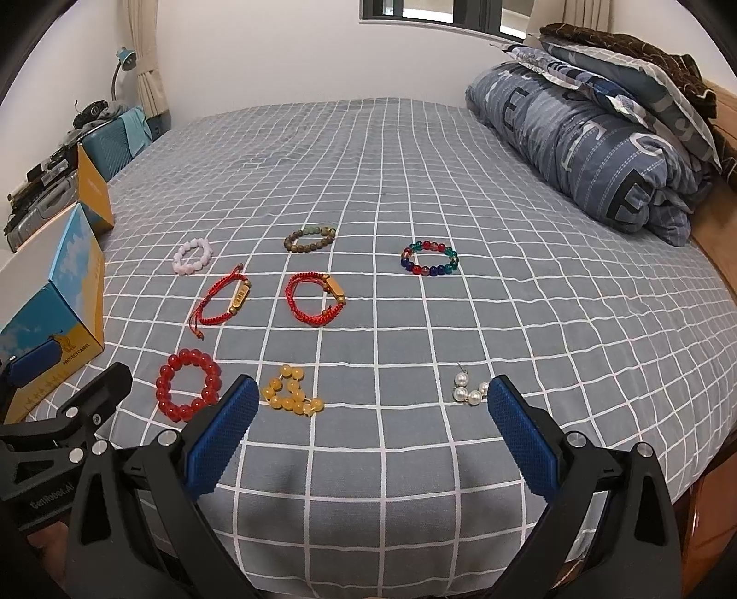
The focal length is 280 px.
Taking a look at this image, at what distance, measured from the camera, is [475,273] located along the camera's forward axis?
12.25 inches

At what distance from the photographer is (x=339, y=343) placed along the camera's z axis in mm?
242

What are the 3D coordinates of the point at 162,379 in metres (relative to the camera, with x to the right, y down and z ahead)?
(-0.194, 0.072, 0.197)

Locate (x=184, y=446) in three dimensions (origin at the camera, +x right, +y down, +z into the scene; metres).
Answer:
(-0.056, 0.043, 0.061)

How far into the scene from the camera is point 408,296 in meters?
0.28

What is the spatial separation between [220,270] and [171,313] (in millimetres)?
80

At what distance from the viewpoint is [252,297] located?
0.897ft

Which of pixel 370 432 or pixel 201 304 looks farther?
pixel 201 304

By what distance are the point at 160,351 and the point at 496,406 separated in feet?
0.95

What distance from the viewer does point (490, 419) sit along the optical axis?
19.1cm

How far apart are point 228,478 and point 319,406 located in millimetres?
89

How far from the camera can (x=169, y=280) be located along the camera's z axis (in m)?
0.29

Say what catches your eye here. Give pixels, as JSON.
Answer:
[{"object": "yellow bead bracelet", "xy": [291, 392]}]

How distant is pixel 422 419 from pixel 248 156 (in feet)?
2.48

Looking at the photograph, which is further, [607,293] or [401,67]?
[401,67]

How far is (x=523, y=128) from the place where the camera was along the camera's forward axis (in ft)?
1.97

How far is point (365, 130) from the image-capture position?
78.0 centimetres

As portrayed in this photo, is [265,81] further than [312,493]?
Yes
